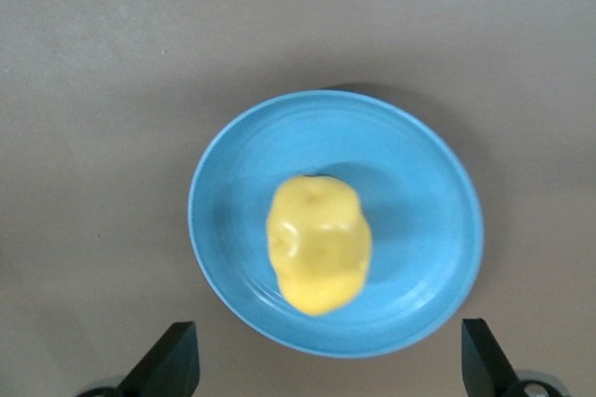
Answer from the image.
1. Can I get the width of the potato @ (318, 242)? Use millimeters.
Approximately 66 mm.
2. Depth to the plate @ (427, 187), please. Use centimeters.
Approximately 29.5 cm.
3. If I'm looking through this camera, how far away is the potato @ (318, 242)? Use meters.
Approximately 0.275 m.
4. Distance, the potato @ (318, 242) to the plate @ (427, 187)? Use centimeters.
Approximately 7.9 cm.
